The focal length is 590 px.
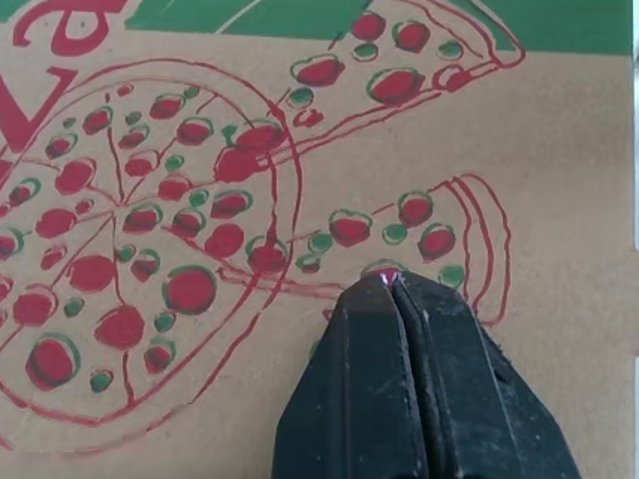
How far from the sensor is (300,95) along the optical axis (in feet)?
0.462

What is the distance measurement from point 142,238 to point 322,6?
0.266 feet

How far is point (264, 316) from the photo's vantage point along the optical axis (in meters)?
0.108

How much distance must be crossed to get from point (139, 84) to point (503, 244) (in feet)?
0.334

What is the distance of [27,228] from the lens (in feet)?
0.432

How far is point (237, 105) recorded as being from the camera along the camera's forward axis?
0.143 metres

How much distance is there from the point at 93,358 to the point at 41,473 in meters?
0.021

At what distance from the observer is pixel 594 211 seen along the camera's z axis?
4.23 inches

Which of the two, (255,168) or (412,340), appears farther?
(255,168)

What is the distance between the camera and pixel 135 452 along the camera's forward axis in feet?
0.320

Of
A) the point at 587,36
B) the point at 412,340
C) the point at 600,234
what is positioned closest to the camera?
the point at 412,340

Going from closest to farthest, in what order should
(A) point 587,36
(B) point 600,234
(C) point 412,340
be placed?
1. (C) point 412,340
2. (B) point 600,234
3. (A) point 587,36

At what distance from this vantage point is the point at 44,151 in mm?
145

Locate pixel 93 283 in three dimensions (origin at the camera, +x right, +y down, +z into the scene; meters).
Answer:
(-0.045, 0.009, 0.120)

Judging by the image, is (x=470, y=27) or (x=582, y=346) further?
(x=470, y=27)

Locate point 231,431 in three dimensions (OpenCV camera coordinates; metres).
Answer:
(-0.014, 0.031, 0.097)

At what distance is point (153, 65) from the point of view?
6.20 inches

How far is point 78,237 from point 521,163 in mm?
94

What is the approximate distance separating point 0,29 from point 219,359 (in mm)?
139

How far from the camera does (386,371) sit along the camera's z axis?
6.8 cm

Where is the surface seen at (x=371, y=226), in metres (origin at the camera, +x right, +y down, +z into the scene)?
(0.010, -0.003, 0.115)
